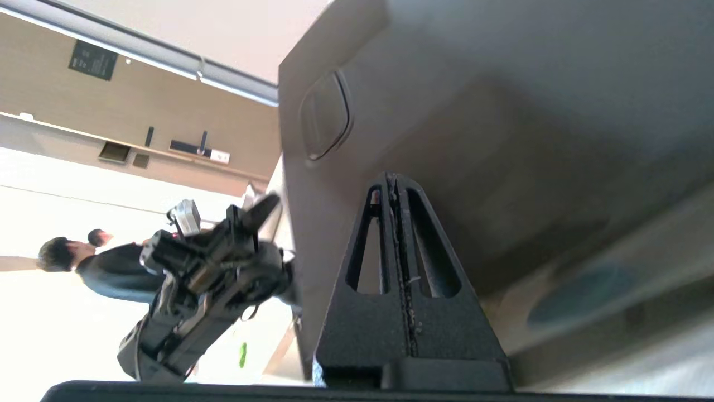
[request] does the camera sit more than 600 millimetres from the spot at x=242, y=361
[reply] yep
[request] what depth is the spot at x=259, y=354 at
Say it as you would aloud.
[reply] eight hundred sixty-nine millimetres
[request] Estimate, in the real 3D scene, the distance from the spot at x=242, y=361 to the spot at x=259, y=354. Say it as you would aloud.
[reply] ninety-four millimetres
